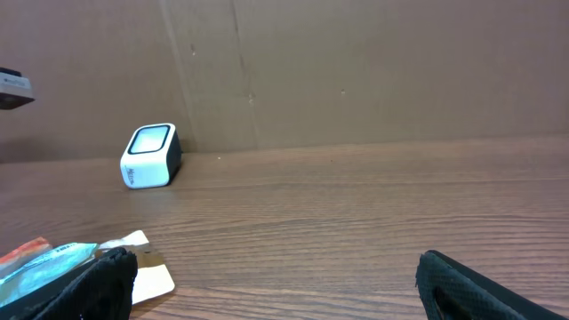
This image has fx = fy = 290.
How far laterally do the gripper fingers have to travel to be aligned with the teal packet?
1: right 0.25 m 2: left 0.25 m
2: left 0.25 m
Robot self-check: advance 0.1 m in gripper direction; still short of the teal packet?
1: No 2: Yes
2: Yes
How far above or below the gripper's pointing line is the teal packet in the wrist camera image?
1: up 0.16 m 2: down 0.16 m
2: down 0.16 m
